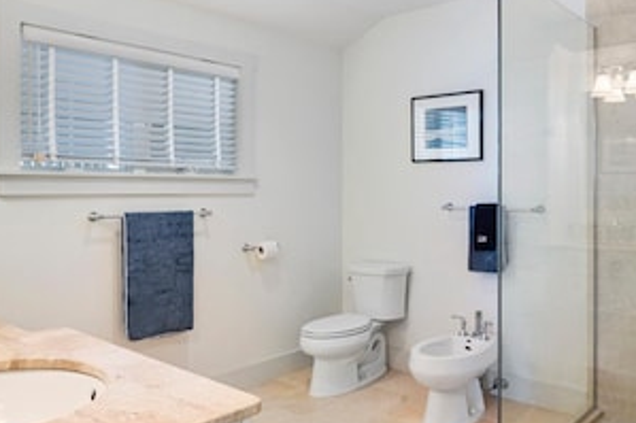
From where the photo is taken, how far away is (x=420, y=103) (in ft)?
11.2

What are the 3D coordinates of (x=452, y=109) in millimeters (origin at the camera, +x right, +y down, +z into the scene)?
(838, -629, 3252)

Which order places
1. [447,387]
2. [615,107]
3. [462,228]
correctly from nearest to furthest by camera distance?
[615,107] < [447,387] < [462,228]

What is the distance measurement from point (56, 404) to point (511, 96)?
2.09 m

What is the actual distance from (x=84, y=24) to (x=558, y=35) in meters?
2.28

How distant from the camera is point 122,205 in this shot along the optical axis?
299 centimetres

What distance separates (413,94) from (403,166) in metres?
0.47

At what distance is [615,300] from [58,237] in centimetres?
262

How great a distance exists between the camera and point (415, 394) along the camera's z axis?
10.6 ft

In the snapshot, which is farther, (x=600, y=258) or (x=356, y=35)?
(x=356, y=35)

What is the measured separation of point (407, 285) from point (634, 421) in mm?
1509

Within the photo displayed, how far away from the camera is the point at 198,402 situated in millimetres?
1137

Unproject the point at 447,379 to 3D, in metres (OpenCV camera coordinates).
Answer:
(0.65, 0.81, 2.67)

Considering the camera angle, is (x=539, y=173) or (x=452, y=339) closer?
(x=539, y=173)

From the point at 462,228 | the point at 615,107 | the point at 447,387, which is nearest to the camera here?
the point at 615,107

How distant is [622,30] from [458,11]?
1.12 m

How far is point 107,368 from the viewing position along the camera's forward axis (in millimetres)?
1347

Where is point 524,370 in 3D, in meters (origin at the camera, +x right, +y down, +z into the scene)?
(1.07, 0.81, 2.72)

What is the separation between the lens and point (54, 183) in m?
2.77

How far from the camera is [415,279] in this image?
350cm

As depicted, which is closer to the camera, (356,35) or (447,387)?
(447,387)

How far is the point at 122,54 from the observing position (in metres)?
2.93

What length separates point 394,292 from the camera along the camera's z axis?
347 cm
